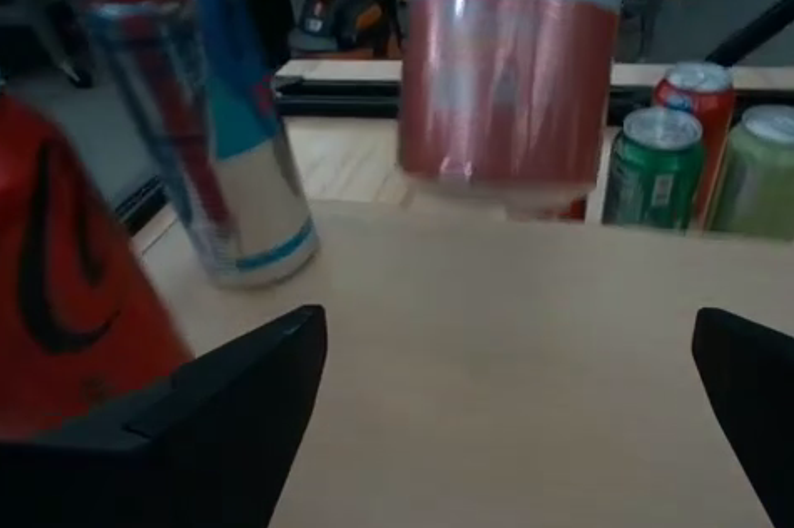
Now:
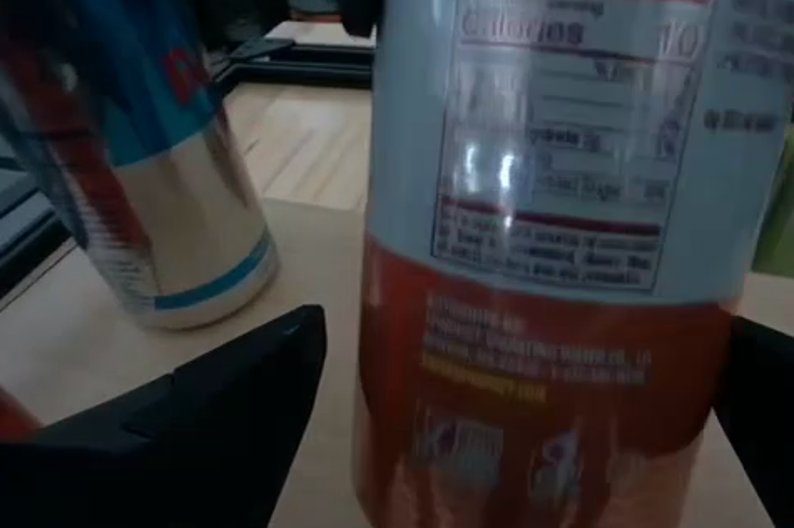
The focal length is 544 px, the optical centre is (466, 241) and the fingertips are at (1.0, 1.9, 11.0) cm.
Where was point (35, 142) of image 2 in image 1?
[165, 143]
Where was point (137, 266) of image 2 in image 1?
[226, 234]
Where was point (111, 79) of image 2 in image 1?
[219, 101]
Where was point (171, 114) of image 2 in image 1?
[252, 126]
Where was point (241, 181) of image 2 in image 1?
[294, 177]
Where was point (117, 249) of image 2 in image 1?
[212, 222]
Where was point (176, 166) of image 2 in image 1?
[253, 163]
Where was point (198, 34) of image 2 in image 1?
[269, 73]
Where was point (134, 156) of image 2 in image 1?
[227, 154]
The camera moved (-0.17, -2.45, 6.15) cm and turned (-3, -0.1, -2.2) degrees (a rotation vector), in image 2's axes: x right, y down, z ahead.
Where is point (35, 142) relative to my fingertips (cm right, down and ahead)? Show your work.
In image 1: (165, 143)
Lens distortion: small
Without the rotation = (165, 143) rotated by (3, 0.1, 2.2) degrees = (167, 102)
Shift in x = 167 - 35 = 132 px
Pixels from centre = 167 - 466 = -299 px
Depth = (focal length * move right - pixels from centre * move ahead) / shift = (544 * (-0.17) - (-299) * 6.15) / 132 = (-92.48 - (-1838.85)) / 132 = 1746.37 / 132 = 13.2 cm
Right of the camera: about -10.6 cm
Down from the camera: about -2.5 cm
Offset = (right, down, depth) - fingertips = (-10.6, -2.5, 13.2) - (1.0, 1.9, 11.0) = (-11.6, -4.4, 2.2) cm
Would the fingertips close on that exact spot? no
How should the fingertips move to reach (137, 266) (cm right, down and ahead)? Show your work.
In image 1: (226, 234)
Lens distortion: small
Without the rotation = (226, 234) rotated by (3, 0.1, 2.2) degrees = (228, 196)
Shift in x = 228 - 137 = 91 px
Pixels from centre = 228 - 466 = -238 px
Depth = (focal length * move right - pixels from centre * move ahead) / shift = (544 * (-0.17) - (-238) * 6.15) / 91 = (-92.48 - (-1463.7)) / 91 = 1371.22 / 91 = 15.1 cm
Right of the camera = (x - centre x) * depth / focal length = (137 - 466) * 15.1 / 544 = -9.1 cm
Down from the camera = (y - centre y) * depth / focal length = (266 - 241) * 15.1 / 544 = 0.7 cm
Offset = (right, down, depth) - fingertips = (-9.1, 0.7, 15.1) - (1.0, 1.9, 11.0) = (-10.1, -1.2, 4.1) cm
Would the fingertips close on that exact spot? no
